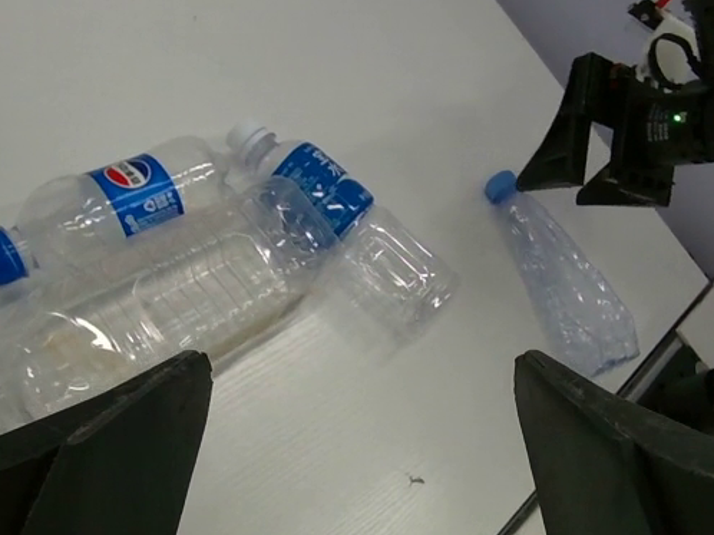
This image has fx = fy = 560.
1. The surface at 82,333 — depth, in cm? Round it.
Approx. 28 cm.
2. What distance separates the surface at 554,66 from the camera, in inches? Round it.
Approx. 32 in.
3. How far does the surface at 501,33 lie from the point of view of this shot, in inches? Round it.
Approx. 29 in.
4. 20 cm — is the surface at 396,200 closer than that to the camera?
No.
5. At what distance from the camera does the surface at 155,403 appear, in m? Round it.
Approx. 0.11 m.
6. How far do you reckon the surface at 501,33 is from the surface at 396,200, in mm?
Approx. 365 mm.
